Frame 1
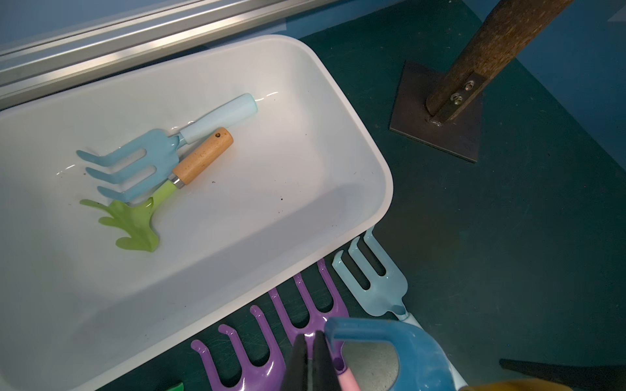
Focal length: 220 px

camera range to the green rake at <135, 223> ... 0.243 metres
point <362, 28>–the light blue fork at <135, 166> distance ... 0.401 metres
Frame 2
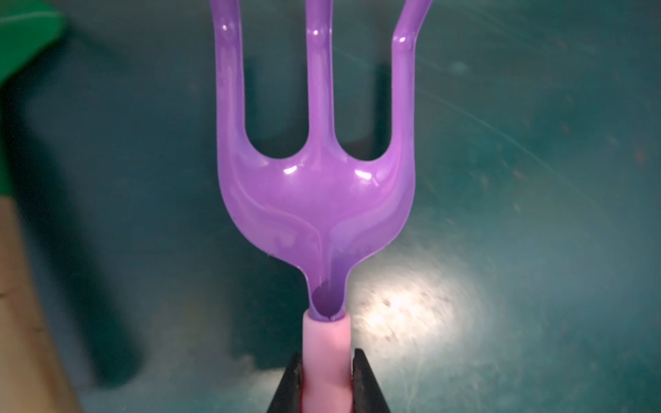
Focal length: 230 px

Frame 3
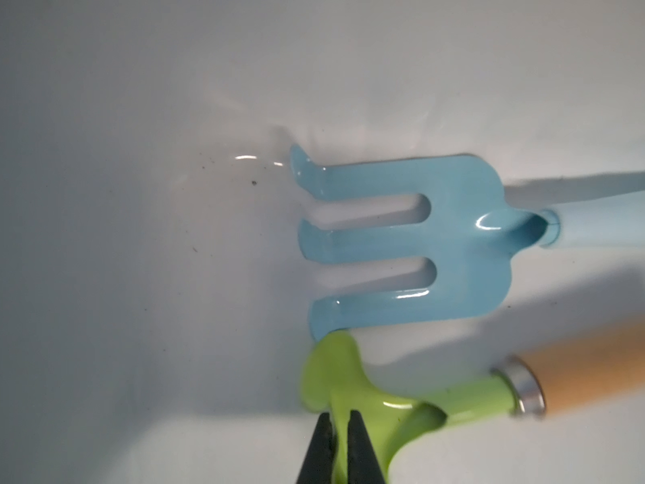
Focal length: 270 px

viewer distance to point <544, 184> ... 0.109 metres
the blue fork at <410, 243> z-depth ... 0.108 metres
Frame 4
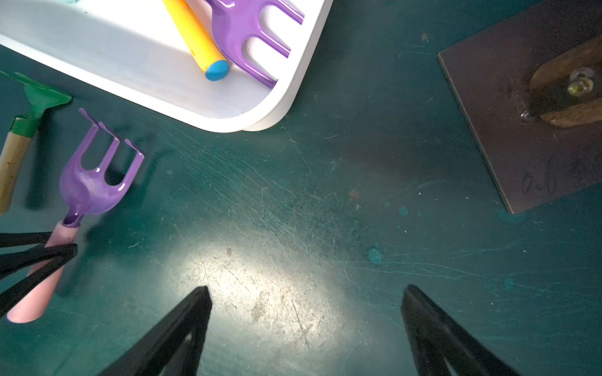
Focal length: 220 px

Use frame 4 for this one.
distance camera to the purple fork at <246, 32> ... 0.207 metres
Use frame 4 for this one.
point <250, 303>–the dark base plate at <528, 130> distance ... 0.290 metres
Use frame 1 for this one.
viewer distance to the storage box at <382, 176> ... 0.226 metres
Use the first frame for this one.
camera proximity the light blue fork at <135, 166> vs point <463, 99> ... the light blue fork at <135, 166>
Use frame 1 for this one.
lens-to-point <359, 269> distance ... 0.263 metres
